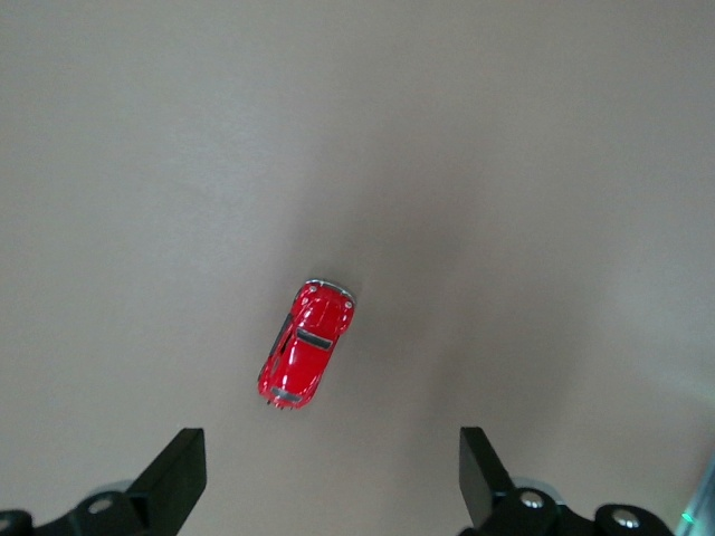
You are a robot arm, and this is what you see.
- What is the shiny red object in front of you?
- A toy car
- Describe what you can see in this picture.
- A small red toy car sits on a plain greyish surface, with two dark gripper fingers showing at the bottom edge.
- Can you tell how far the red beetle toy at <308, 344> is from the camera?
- 13.4 in.
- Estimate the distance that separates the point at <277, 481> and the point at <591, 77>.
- 17.6 in.
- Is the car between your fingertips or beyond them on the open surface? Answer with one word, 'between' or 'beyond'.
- Beyond
